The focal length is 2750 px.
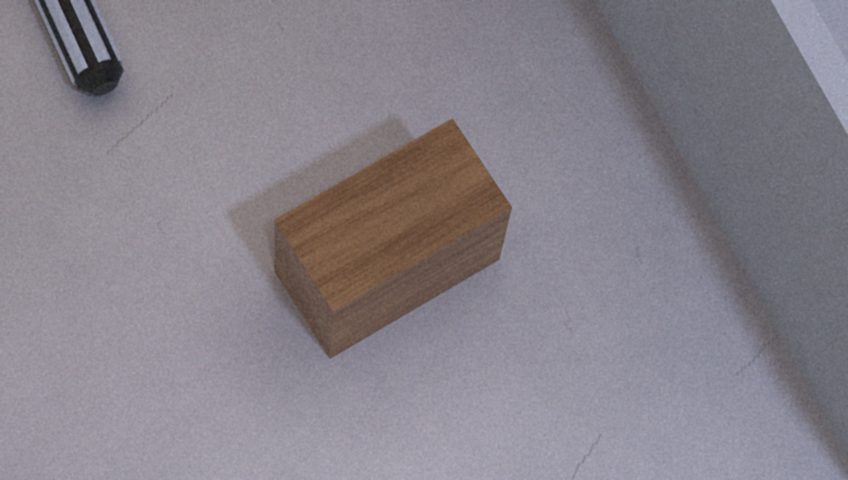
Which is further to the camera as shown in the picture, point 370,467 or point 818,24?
point 370,467

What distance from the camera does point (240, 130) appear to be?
0.736 meters

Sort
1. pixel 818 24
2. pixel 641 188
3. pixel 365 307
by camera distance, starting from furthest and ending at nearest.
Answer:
pixel 641 188
pixel 365 307
pixel 818 24

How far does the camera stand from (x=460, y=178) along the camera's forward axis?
69.0 centimetres

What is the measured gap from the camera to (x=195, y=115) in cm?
73.6

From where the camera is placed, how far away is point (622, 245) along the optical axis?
0.731m

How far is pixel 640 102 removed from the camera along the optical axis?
2.441 feet

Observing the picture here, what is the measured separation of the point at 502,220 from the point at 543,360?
0.046 m

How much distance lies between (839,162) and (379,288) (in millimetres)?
123

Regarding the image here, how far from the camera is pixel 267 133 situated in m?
0.736

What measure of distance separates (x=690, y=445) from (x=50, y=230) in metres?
0.177

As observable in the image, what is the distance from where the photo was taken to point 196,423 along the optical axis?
27.91 inches

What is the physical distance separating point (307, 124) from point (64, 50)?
6.7cm

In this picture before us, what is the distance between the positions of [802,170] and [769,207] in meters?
0.036

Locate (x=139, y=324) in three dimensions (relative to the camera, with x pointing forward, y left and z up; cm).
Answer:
(71.7, 7.4, -2.2)

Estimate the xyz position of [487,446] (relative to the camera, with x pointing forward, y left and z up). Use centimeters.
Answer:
(71.1, -1.6, -5.3)

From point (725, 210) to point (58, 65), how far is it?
0.183 metres

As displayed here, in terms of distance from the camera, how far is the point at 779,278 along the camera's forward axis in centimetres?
70.5

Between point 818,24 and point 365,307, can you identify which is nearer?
point 818,24

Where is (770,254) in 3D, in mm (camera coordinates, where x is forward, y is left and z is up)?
(703, -89, -4)

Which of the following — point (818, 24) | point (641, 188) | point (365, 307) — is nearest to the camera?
point (818, 24)

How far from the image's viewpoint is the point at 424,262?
68.6 cm
